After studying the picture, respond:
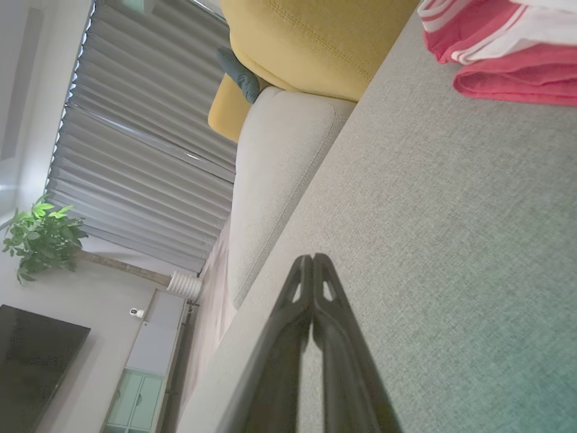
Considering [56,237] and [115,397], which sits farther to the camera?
[56,237]

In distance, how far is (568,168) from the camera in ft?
0.383

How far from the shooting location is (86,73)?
336.5 cm

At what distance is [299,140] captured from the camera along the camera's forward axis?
67.7 cm

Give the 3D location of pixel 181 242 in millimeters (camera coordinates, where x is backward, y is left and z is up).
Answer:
(-4166, 1464, -358)

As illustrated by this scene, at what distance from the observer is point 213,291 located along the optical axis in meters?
2.908

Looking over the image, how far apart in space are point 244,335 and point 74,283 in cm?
355.2

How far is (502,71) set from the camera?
5.76 inches

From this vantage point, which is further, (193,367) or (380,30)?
(193,367)

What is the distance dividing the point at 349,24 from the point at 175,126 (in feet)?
11.786

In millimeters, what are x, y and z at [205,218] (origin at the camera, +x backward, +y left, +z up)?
(-4097, 1120, -27)

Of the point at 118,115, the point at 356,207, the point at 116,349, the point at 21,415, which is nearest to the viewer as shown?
the point at 356,207

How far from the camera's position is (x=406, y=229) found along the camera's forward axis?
18.6cm

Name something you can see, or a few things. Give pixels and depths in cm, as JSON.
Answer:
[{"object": "garment", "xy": [573, 72], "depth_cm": 11.8}, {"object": "potted plant", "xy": [41, 237], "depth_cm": 321.1}]

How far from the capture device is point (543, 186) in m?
0.124

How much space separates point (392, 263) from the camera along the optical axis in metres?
0.185

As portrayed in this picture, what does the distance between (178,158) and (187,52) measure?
1.170 m

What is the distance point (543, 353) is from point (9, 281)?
3874 mm
